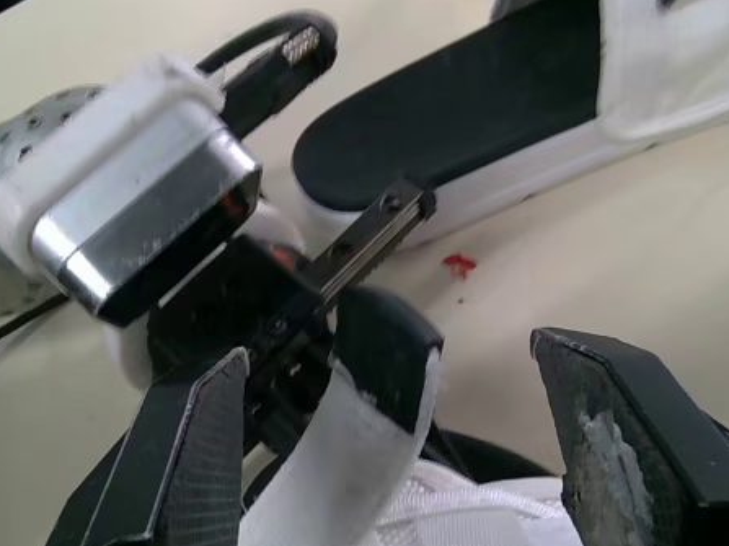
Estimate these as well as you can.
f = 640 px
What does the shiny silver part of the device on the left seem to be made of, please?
It seems to be made of polished metal.
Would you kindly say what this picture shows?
It shows a close-up view from a gripper of assorted black, white and silver items on a pale surface.
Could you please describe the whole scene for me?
Two dark gripper jaws reach in from the bottom of the view, over a pale surface crowded with objects. A white and shiny silver device with black parts sits on the left, and a long item with a black face and white sides lies towards the upper right. A white band-like piece and some white fabric are near the bottom, and a small red scrap rests on the surface.
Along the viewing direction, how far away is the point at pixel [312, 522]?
12.9 cm
